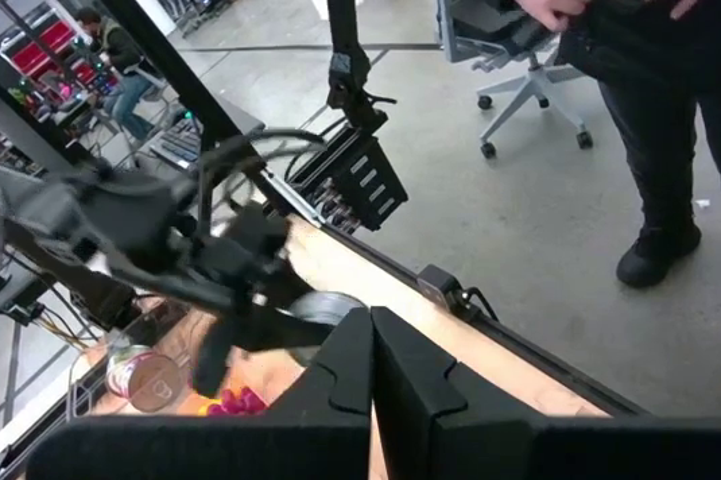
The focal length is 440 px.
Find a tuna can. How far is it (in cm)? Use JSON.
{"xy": [143, 372], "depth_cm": 64.4}
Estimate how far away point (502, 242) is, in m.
1.634
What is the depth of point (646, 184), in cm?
111.4
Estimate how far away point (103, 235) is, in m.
0.305
